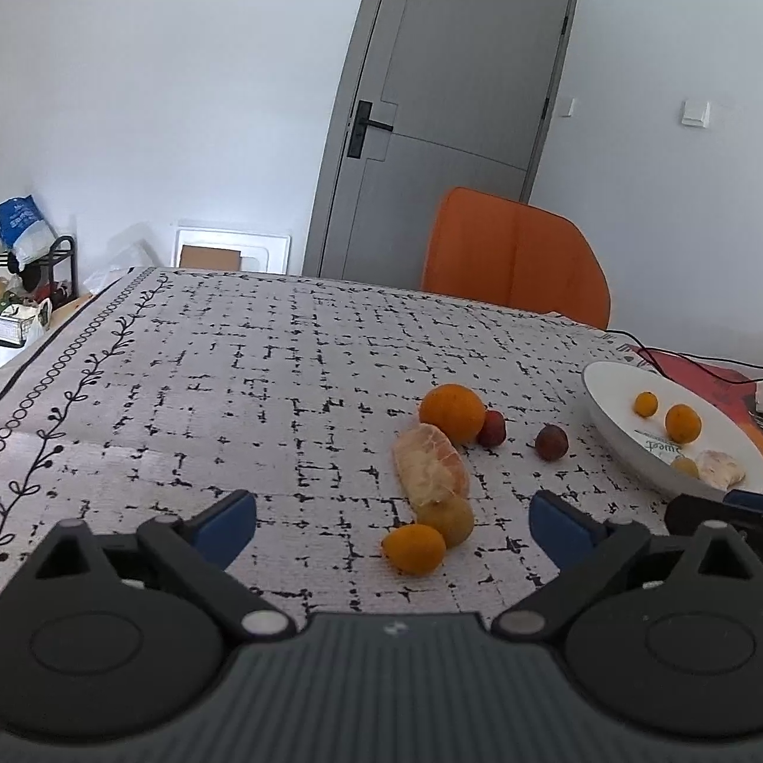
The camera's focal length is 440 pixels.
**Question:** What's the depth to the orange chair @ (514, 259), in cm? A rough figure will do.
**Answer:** Around 89cm.

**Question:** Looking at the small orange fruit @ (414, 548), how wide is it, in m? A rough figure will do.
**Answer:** I'd say 0.03m.

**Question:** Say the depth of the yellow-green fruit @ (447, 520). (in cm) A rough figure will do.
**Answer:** Somewhere near 20cm.

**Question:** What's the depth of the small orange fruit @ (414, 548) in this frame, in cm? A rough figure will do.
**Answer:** Approximately 19cm.

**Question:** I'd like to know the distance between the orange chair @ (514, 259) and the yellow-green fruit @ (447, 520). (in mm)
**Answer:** Around 804mm, point to point.

